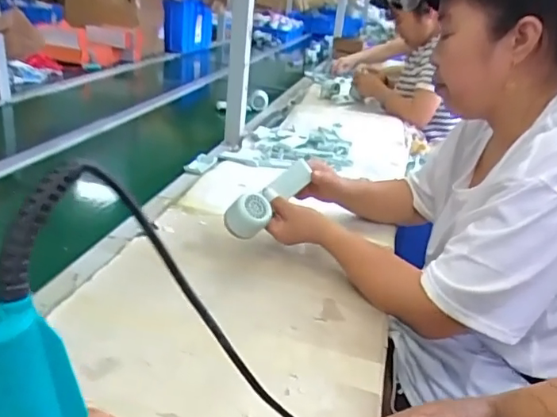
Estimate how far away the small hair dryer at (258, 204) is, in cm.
82.1
